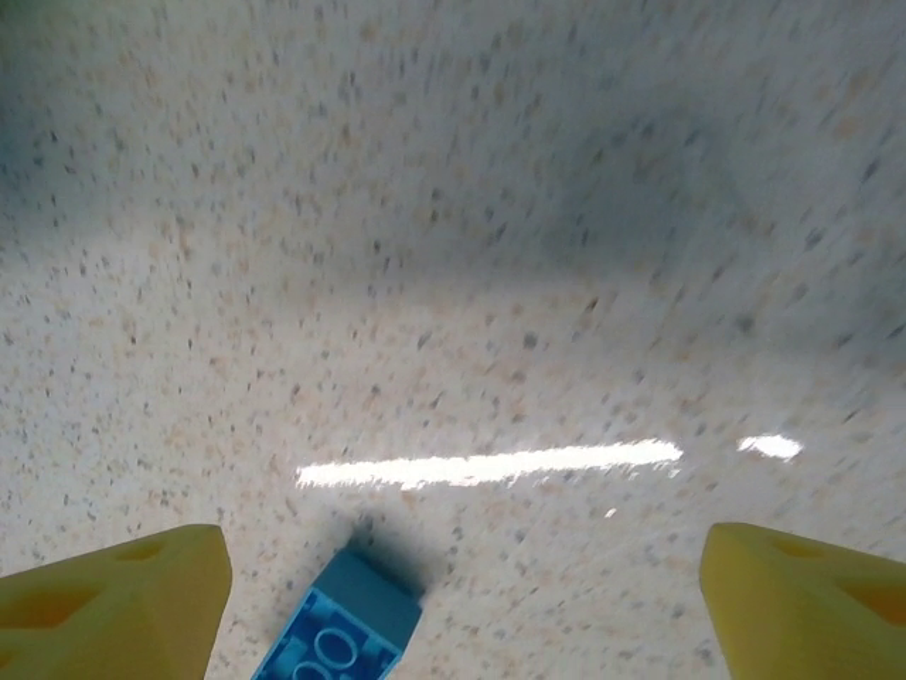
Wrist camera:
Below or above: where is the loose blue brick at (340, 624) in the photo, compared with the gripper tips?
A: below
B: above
A
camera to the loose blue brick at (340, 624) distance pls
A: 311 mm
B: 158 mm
B
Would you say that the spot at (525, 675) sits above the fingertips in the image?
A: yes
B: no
B
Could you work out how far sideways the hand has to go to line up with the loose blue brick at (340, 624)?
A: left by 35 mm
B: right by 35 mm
A
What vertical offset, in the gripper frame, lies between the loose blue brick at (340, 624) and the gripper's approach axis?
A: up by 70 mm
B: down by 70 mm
B
